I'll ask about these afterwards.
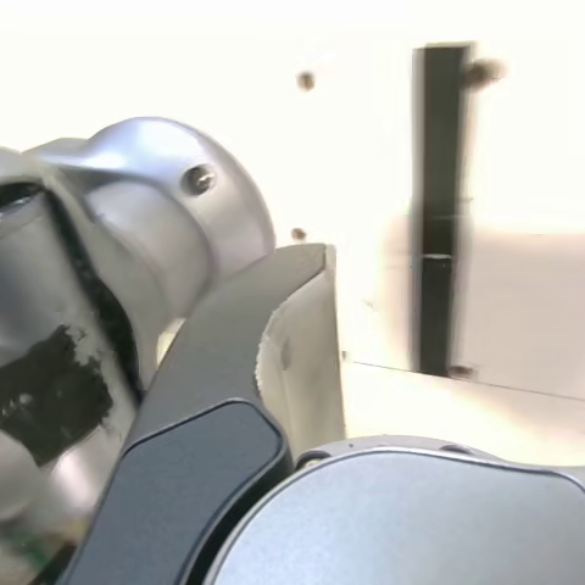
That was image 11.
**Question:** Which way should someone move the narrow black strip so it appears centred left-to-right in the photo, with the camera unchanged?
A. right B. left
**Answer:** B

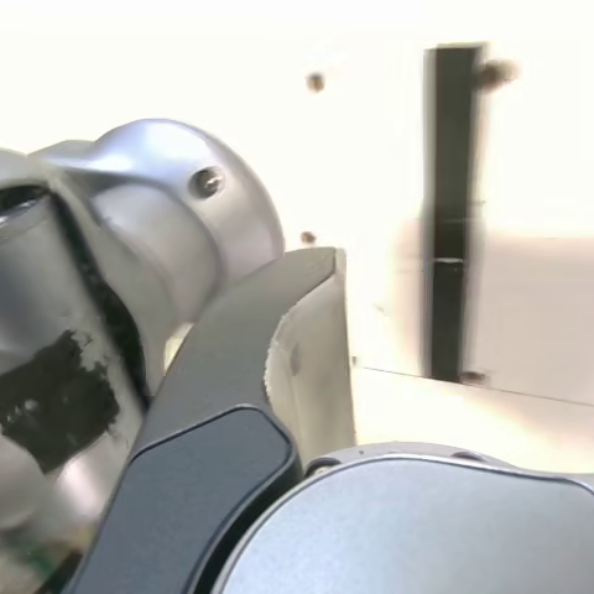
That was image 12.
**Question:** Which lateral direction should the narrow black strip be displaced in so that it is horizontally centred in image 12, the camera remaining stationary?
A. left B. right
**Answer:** A

